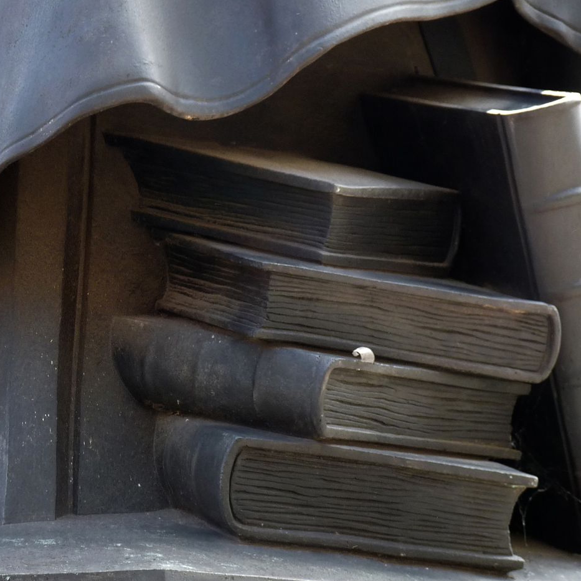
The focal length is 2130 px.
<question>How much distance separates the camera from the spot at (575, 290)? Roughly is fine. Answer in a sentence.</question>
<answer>Measured from the camera, the spot at (575, 290) is 1.9 meters away.</answer>
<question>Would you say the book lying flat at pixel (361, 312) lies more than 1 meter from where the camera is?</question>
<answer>yes</answer>
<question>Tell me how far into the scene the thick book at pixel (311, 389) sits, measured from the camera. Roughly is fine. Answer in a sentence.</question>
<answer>Looking through the camera, the thick book at pixel (311, 389) is about 1.8 meters away.</answer>
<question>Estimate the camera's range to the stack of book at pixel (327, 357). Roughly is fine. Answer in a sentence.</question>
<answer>The stack of book at pixel (327, 357) appears at a camera distance of 1.8 meters.</answer>
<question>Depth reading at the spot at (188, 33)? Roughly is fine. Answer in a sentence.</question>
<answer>The camera sees the spot at (188, 33) at a depth of 1.8 meters.</answer>
